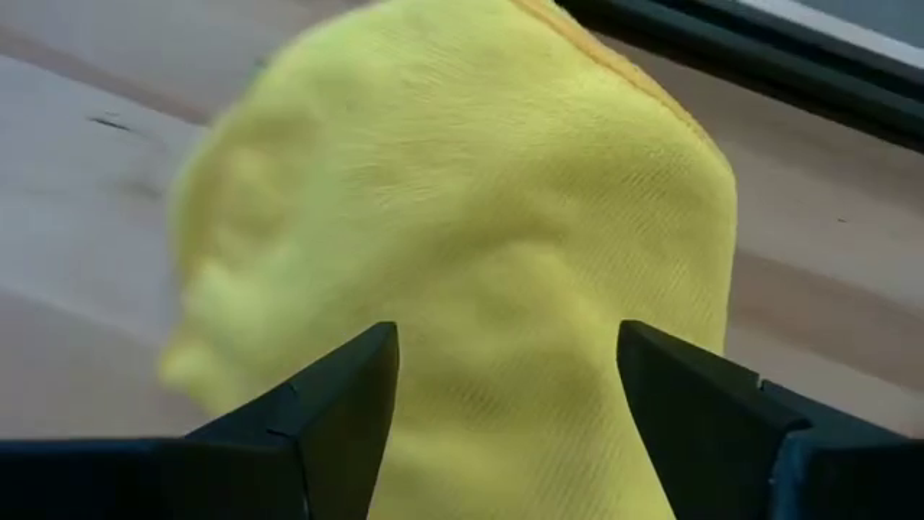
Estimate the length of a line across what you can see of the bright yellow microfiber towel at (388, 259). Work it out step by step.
Real size ~ 18.3 cm
Endpoints: (179, 259), (731, 259)
Size in pixels = 731 - 179 = 552 px
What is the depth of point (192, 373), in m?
0.165
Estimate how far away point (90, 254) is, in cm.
18.8
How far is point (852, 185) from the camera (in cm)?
20.1
